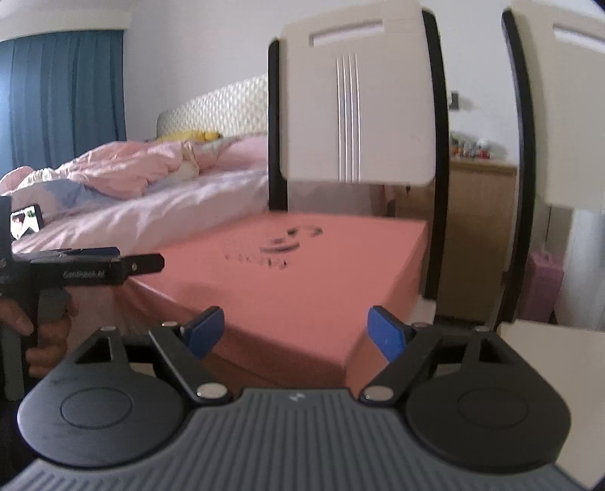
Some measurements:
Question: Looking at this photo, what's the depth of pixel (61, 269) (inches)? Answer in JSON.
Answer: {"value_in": 6.0}

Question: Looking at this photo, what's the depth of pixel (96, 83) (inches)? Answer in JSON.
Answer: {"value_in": 80.0}

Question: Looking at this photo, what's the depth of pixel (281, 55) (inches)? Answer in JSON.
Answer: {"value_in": 18.9}

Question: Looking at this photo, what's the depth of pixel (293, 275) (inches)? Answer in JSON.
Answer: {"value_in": 9.3}

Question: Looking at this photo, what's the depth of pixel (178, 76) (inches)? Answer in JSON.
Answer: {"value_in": 71.5}

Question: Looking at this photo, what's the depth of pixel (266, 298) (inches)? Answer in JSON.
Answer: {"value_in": 7.7}

